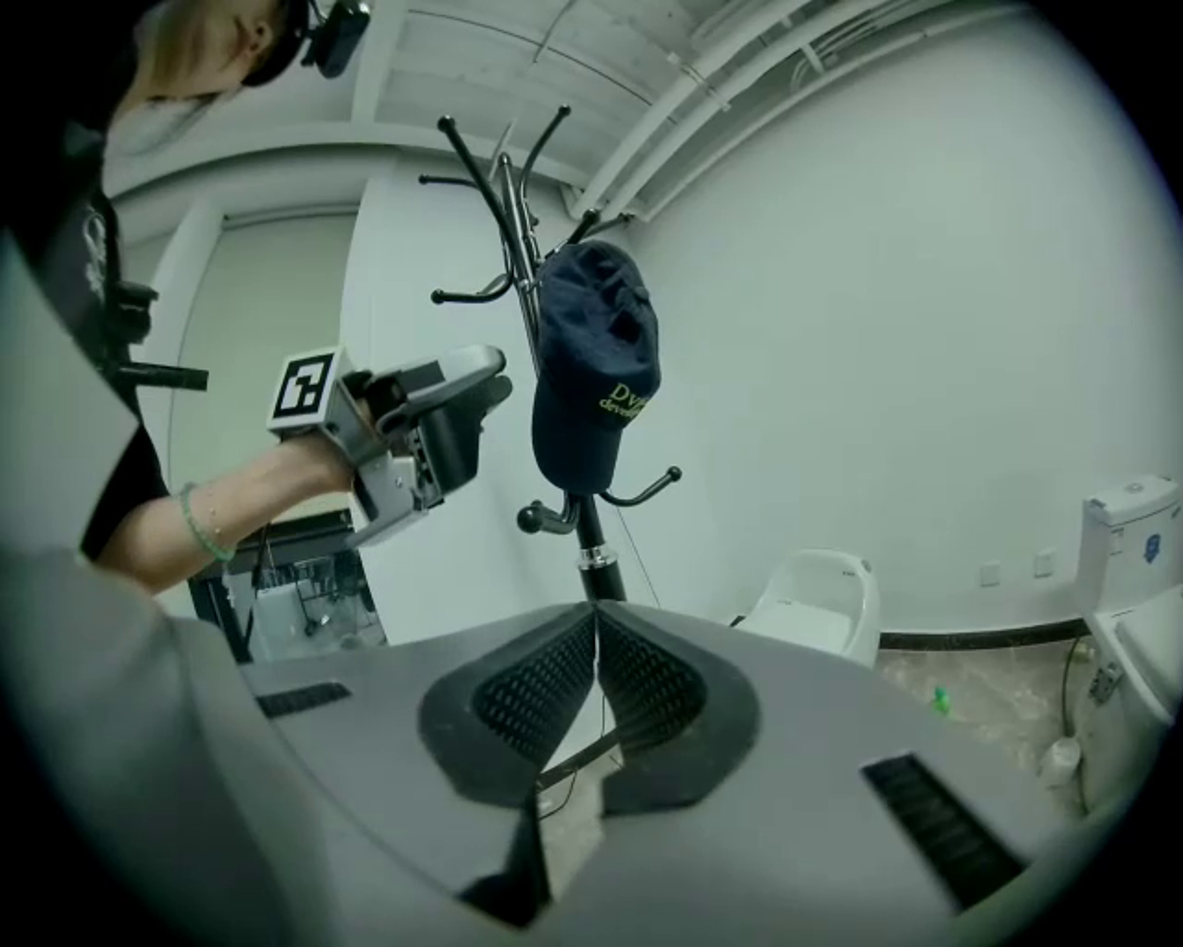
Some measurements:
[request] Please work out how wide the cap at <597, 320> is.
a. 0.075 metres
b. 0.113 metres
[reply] b
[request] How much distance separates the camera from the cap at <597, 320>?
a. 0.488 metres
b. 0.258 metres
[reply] b
